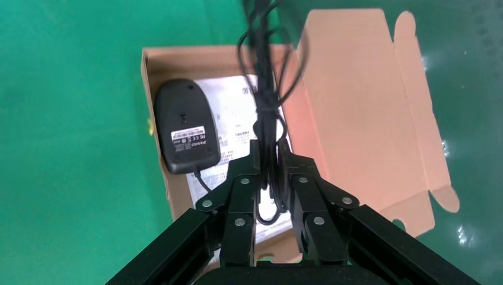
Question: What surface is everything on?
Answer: Everything is on a smooth green surface.

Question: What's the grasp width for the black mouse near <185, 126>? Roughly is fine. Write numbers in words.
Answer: Six centimetres

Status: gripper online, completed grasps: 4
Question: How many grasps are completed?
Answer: The status reports 4 completed grasps.

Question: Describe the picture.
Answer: A black gripper holds a bundled black cable over an open cardboard box that contains a black device with a label and a white sheet.

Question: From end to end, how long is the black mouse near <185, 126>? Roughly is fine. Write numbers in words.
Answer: Ten centimetres

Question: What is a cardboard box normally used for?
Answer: It is used for packing, storing or shipping things.

